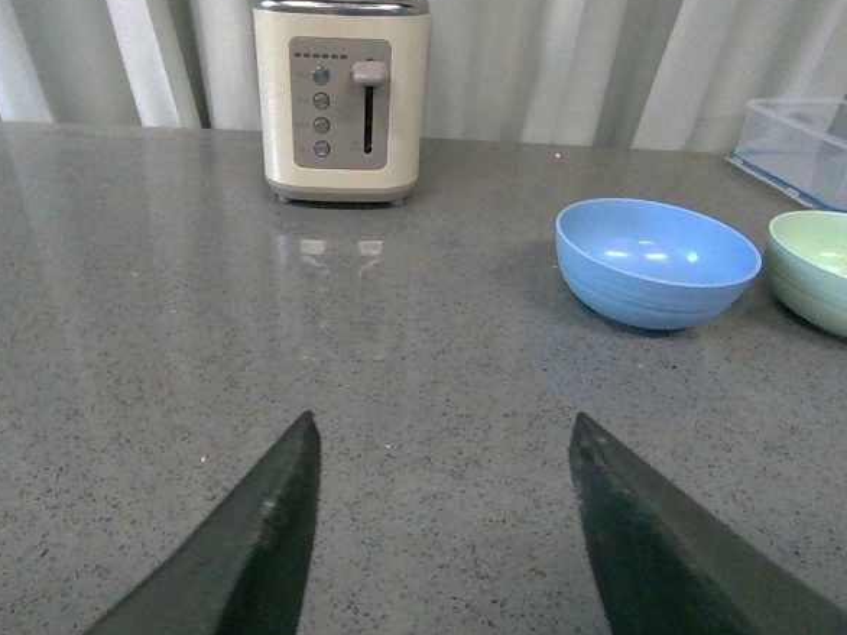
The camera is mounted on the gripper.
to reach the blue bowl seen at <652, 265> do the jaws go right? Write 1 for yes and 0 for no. 1
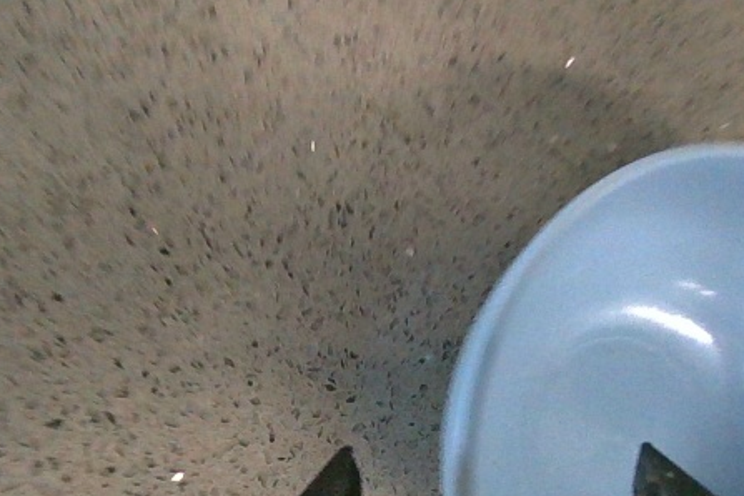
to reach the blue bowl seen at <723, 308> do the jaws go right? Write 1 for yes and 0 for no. 1
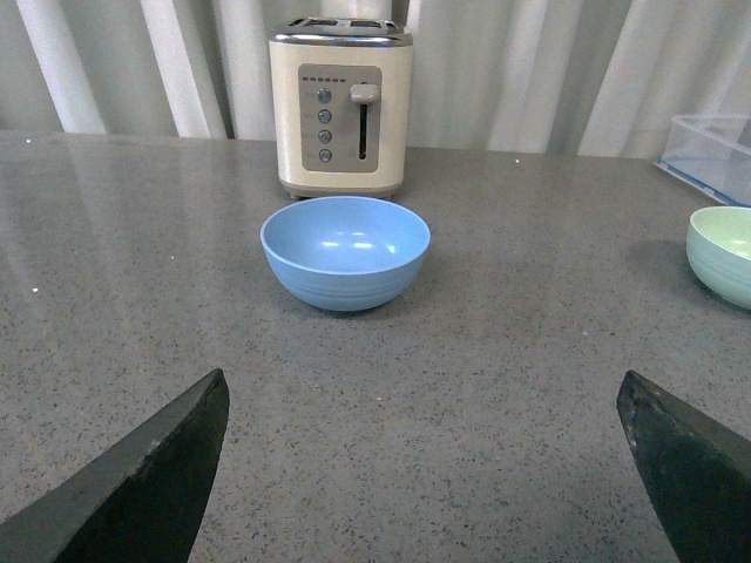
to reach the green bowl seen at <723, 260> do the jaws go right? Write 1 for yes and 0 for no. 1
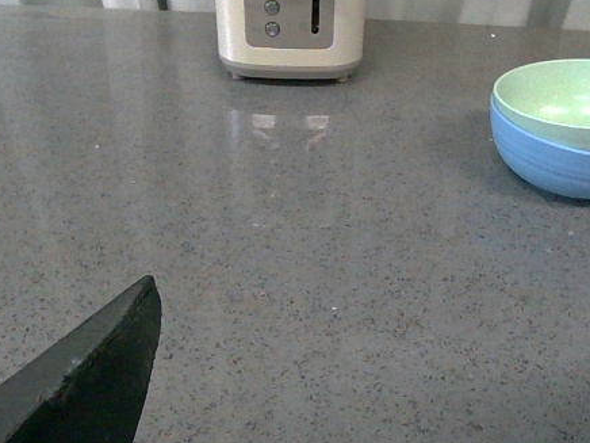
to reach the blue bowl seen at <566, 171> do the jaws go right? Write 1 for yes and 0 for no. 1
